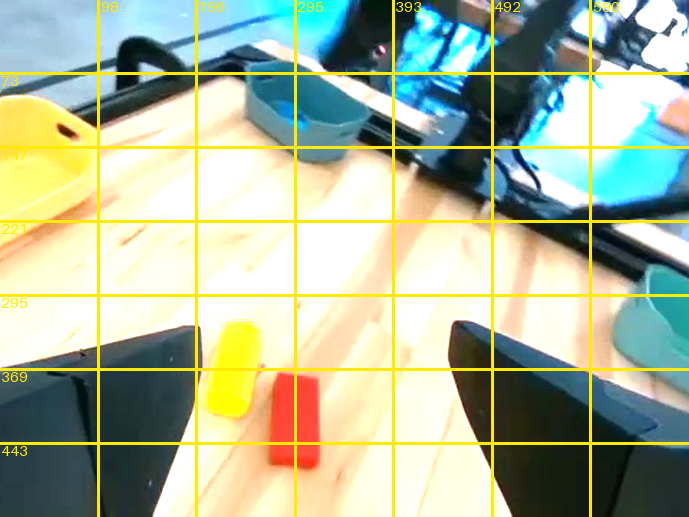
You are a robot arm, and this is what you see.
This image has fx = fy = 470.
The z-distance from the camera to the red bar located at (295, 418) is 30.7 centimetres.
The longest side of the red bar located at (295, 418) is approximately 6.1 centimetres.
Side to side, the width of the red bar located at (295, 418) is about 3.2 centimetres.
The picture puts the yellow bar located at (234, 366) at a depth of 31.0 centimetres.
